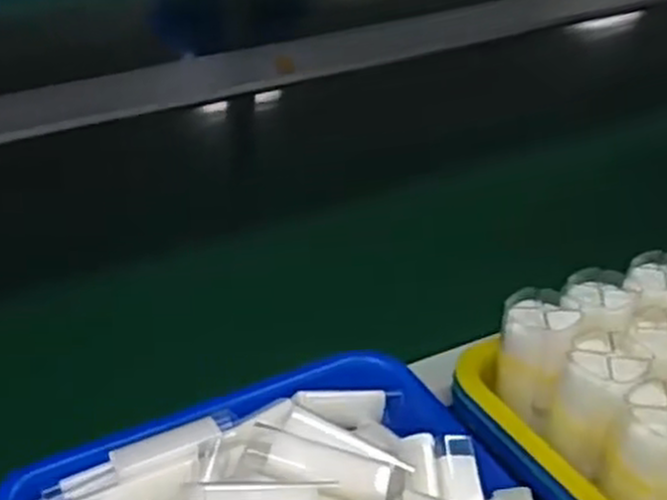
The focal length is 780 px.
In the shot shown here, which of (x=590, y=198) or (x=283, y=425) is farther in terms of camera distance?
(x=590, y=198)

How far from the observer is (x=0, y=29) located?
4.695 ft

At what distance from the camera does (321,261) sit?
81.3 cm

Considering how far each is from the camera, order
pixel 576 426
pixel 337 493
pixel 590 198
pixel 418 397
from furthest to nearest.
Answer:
pixel 590 198 → pixel 418 397 → pixel 576 426 → pixel 337 493

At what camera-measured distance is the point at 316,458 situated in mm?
351

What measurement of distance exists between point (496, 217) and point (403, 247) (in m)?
0.092

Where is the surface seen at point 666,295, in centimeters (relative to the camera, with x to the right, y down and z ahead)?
(17.3, 2.6, 44.7)

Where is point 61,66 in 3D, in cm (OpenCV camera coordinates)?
(-52.9, -35.8, 149.1)

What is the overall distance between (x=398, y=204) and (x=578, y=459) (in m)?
0.438

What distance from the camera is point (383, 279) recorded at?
81.2 centimetres

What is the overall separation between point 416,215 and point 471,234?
56 millimetres

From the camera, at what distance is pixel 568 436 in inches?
16.39

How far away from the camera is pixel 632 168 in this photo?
75.1 centimetres

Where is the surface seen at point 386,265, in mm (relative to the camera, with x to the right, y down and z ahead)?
(51, 18, 814)

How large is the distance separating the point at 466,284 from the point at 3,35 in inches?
42.96

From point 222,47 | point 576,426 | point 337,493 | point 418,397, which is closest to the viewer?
point 337,493

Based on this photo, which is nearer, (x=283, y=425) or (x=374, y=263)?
(x=283, y=425)

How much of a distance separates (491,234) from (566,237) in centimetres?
6.7

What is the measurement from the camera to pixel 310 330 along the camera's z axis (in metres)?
0.799

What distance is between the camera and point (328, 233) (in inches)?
32.20

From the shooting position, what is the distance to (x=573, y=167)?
0.777 m

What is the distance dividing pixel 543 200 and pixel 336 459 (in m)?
0.494

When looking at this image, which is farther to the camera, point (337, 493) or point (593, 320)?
point (593, 320)
